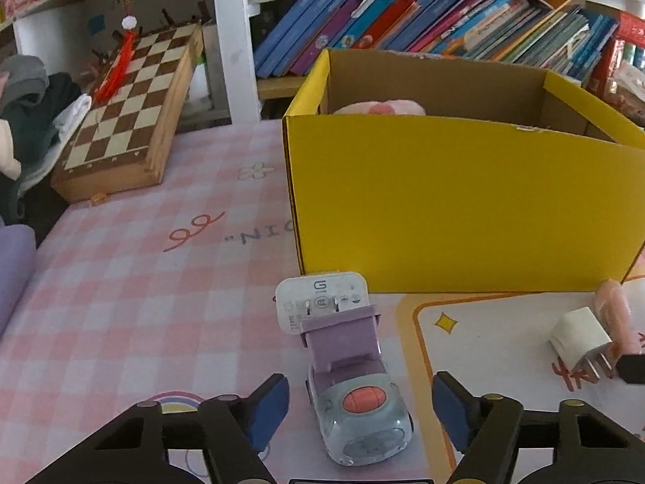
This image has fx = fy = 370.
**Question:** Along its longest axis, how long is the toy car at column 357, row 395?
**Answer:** 2.7 inches.

